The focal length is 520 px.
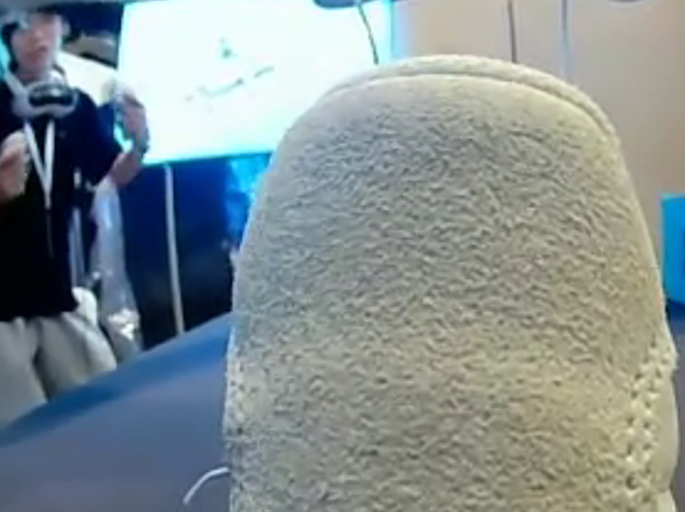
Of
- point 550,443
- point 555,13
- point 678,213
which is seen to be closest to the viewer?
point 550,443

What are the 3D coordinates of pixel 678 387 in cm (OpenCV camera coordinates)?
(21.3, 8.0, 27.5)

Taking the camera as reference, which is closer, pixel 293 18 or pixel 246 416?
pixel 246 416

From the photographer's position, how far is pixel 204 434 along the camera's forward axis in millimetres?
294

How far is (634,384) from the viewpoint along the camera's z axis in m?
0.047

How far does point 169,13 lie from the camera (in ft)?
5.739

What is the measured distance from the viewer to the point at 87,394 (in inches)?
16.15

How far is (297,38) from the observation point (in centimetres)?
185.1

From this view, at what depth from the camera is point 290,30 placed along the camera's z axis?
184.4cm

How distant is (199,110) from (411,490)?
1924 millimetres

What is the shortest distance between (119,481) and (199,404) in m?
0.123

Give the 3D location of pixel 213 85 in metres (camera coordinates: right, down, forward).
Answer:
(-0.490, -0.627, 1.810)

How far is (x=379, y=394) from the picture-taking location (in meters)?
0.050

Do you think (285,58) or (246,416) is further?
(285,58)

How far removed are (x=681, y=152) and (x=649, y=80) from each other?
28.9cm

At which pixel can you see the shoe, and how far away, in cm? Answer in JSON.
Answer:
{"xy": [446, 357], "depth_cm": 4.9}

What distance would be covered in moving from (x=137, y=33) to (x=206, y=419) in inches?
72.52

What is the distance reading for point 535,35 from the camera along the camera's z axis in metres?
1.759
